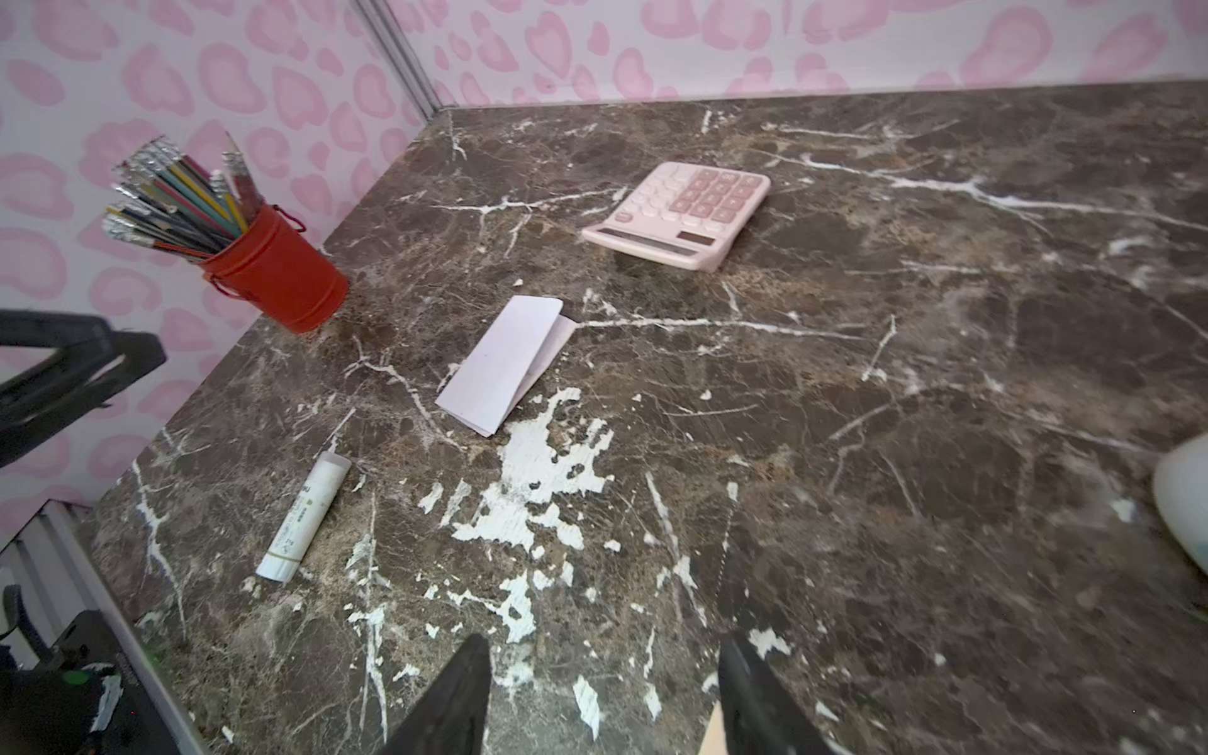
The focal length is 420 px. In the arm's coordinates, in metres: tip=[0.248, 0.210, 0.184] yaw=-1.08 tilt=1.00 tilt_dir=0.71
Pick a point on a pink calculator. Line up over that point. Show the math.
Pink calculator: pixel (677, 221)
Spot straight below the gripper: (694, 624)
Gap right in the picture ~ 0.017 m (measured in the arm's xy plane; from this camera angle, the point appears left of the landing spot)
Gap up in the picture ~ 0.293 m
Picture right, in the arm's axes = (cos(yaw), sin(yaw)) = (cos(-1.08), sin(-1.08)) = (0.471, -0.882)
Picture up, in the arm's axes = (-sin(yaw), cos(yaw)) = (0.882, 0.471)
Move = gap right * picture right + gap up * picture up = 0.017 * (0.471, -0.882) + 0.293 * (0.882, 0.471) = (0.266, 0.123) m
New position = tip + move = (0.248, 0.210) + (0.266, 0.123) = (0.514, 0.333) m
Length of the move = sqrt(0.266**2 + 0.123**2) = 0.293 m
Lined up to begin with (within 0.02 m)? 0.293 >= 0.02, so no
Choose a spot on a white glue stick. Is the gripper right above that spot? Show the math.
White glue stick: pixel (279, 564)
Spot straight below the gripper: (694, 624)
Gap right in the picture ~ -0.315 m
Gap up in the picture ~ 0.039 m
Picture right, in the arm's axes = (cos(yaw), sin(yaw)) = (cos(-1.08), sin(-1.08)) = (0.471, -0.882)
Picture up, in the arm's axes = (-sin(yaw), cos(yaw)) = (0.882, 0.471)
Move = gap right * picture right + gap up * picture up = -0.315 * (0.471, -0.882) + 0.039 * (0.882, 0.471) = (-0.114, 0.296) m
New position = tip + move = (0.248, 0.210) + (-0.114, 0.296) = (0.134, 0.506) m
Length of the move = sqrt((-0.114)**2 + 0.296**2) = 0.317 m
Lined up (within 0.02 m)? 0.317 >= 0.02, so no
